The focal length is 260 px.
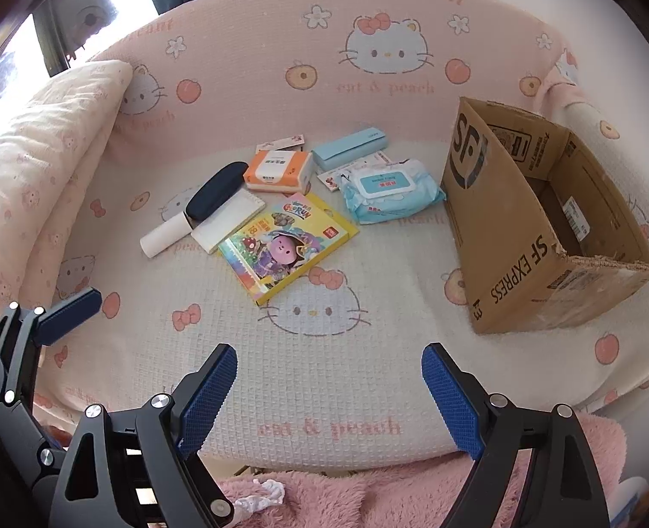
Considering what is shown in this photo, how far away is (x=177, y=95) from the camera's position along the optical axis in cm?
46.8

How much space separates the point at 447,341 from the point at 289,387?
21.1 cm

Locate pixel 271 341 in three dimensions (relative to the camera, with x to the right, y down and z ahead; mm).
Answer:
(-70, 101, 330)

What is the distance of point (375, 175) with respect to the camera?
42.8 cm

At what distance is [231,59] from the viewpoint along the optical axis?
1.386ft

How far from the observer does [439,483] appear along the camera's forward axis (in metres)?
0.204

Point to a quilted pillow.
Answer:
(44, 155)

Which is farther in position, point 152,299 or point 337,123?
point 337,123

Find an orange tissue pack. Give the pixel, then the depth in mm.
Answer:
(279, 171), 434 mm

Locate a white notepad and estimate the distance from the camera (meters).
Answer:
(228,221), 0.438 meters

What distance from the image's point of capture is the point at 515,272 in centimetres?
21.4

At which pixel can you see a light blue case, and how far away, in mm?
(350, 149), 486 mm

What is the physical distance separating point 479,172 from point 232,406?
434mm

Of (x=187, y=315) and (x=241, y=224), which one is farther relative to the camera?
(x=241, y=224)

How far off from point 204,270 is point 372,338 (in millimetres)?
279

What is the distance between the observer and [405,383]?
28.7 cm

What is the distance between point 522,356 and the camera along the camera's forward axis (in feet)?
0.913

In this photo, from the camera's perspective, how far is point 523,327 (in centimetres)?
27.6

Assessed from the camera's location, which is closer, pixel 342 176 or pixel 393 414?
pixel 393 414

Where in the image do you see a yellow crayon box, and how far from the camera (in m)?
(286, 245), 0.391 m

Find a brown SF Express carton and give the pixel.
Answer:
(541, 232)

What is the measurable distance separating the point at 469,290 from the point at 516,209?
0.150 m

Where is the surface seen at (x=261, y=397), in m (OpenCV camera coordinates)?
(-0.079, 0.164, 0.290)
